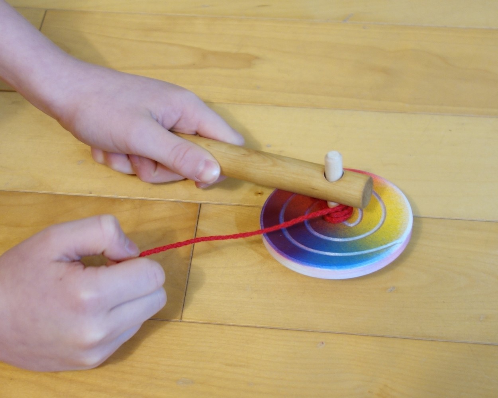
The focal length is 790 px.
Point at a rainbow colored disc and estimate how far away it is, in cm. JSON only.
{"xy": [338, 238], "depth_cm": 41.7}
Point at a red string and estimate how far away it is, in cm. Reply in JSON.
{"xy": [324, 212], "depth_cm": 41.4}
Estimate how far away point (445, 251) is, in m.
0.42
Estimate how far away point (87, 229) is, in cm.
38.9
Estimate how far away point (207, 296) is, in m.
0.42
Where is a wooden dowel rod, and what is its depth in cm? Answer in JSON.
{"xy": [287, 173], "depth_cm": 40.5}
